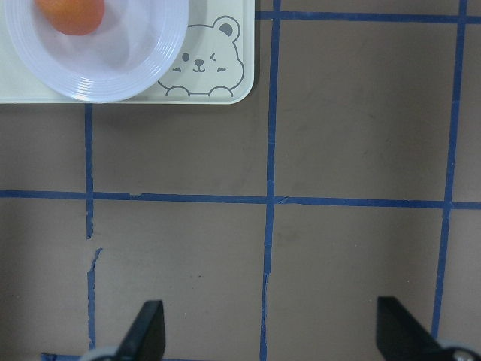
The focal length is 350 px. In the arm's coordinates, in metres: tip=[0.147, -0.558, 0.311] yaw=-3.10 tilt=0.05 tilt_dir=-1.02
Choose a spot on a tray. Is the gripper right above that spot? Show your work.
Tray: pixel (213, 69)
Where the gripper would land: (258, 212)
Error right in the image ≈ -0.056 m
Error up in the image ≈ 0.190 m
Image right, in the arm's axes = (cos(yaw), sin(yaw)) = (cos(-3.10), sin(-3.10)) = (-0.999, -0.042)
Image up, in the arm's axes = (-sin(yaw), cos(yaw)) = (0.042, -0.999)
Move = error right × image right + error up × image up = -0.056 × (-0.999, -0.042) + 0.190 × (0.042, -0.999) = (0.064, -0.187) m
Goal = tip + move = (0.147, -0.558) + (0.064, -0.187) = (0.211, -0.745) m
Length of the move = √(0.064² + (-0.187)²) = 0.198 m
Lined up (within 0.02 m)? 0.198 ≥ 0.02, so no
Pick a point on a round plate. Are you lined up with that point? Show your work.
Round plate: pixel (110, 64)
Where the gripper would land: (258, 212)
Error right in the image ≈ -0.189 m
Error up in the image ≈ 0.199 m
Image right, in the arm's axes = (cos(yaw), sin(yaw)) = (cos(-3.10), sin(-3.10)) = (-0.999, -0.042)
Image up, in the arm's axes = (-sin(yaw), cos(yaw)) = (0.042, -0.999)
Move = error right × image right + error up × image up = -0.189 × (-0.999, -0.042) + 0.199 × (0.042, -0.999) = (0.197, -0.191) m
Goal = tip + move = (0.147, -0.558) + (0.197, -0.191) = (0.344, -0.749) m
Length of the move = √(0.197² + (-0.191)²) = 0.274 m
Lined up (within 0.02 m)? 0.274 ≥ 0.02, so no
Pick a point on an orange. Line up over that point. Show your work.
Orange: pixel (72, 16)
Where the gripper would land: (258, 212)
Error right in the image ≈ -0.207 m
Error up in the image ≈ 0.236 m
Image right, in the arm's axes = (cos(yaw), sin(yaw)) = (cos(-3.10), sin(-3.10)) = (-0.999, -0.042)
Image up, in the arm's axes = (-sin(yaw), cos(yaw)) = (0.042, -0.999)
Move = error right × image right + error up × image up = -0.207 × (-0.999, -0.042) + 0.236 × (0.042, -0.999) = (0.217, -0.227) m
Goal = tip + move = (0.147, -0.558) + (0.217, -0.227) = (0.364, -0.785) m
Length of the move = √(0.217² + (-0.227)²) = 0.314 m
Lined up to begin with (within 0.02 m)? 0.314 ≥ 0.02, so no
